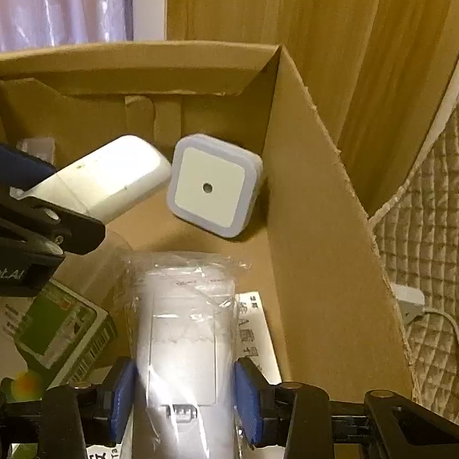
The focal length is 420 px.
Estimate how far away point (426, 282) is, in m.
0.627
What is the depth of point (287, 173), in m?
0.254
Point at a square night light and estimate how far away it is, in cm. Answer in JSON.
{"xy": [214, 183], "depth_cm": 29.4}
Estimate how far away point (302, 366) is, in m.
0.218
